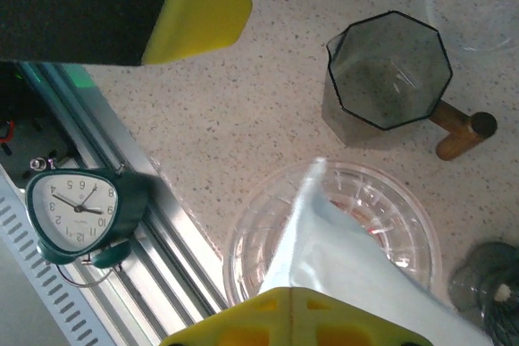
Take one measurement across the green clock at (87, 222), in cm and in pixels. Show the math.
Actual size ≈ 7.2 cm
Edges: (87, 170), (87, 253)
Size in the image = 253 - 170 = 83 px
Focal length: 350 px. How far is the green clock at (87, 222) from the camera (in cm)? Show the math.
Depth = focal length · actual size / size in the image = 350 · 7.2 / 83 = 30.4 cm
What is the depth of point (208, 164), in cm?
34.4
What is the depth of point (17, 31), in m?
0.069
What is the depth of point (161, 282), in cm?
34.3
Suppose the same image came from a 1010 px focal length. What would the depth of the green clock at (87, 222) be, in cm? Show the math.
Depth = focal length · actual size / size in the image = 1010 · 7.2 / 83 = 87.6 cm
